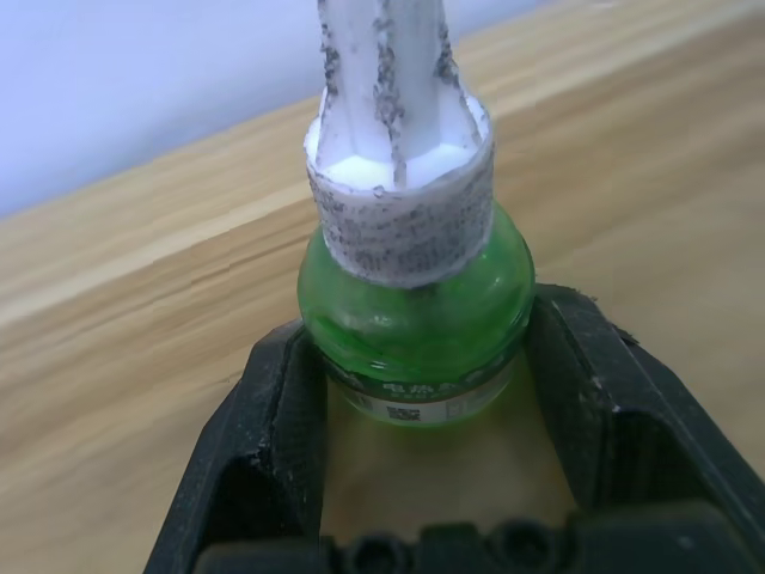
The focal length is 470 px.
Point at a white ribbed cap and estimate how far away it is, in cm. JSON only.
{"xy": [399, 140], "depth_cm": 5.8}
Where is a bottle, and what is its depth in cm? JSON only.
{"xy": [415, 281], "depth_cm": 6.6}
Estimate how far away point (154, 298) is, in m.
0.131
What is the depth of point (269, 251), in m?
0.137
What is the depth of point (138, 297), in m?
0.132
